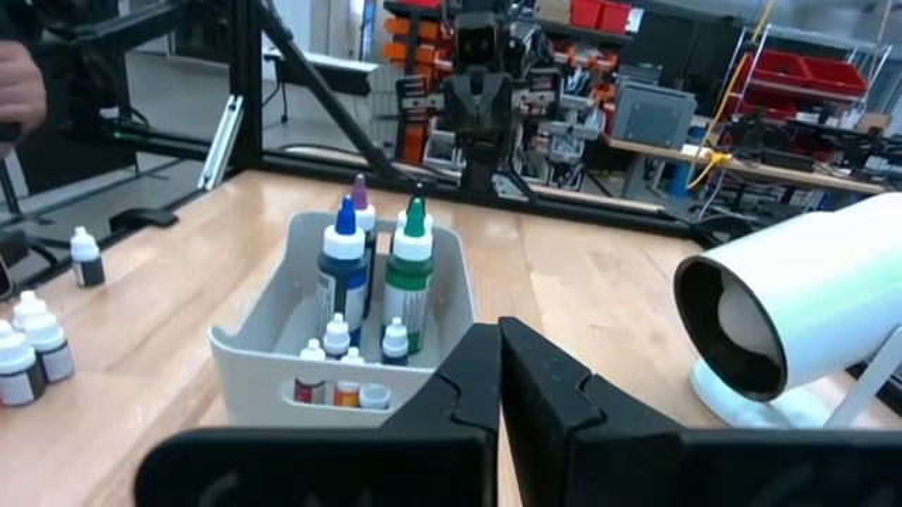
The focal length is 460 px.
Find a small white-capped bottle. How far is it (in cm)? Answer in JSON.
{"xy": [82, 244], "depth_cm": 35.7}
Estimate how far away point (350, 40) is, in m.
3.988
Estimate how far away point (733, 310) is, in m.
0.330
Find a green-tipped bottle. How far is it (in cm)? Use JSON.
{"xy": [409, 268], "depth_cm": 31.9}
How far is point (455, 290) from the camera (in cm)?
34.1
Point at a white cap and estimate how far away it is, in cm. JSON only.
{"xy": [396, 344], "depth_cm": 30.9}
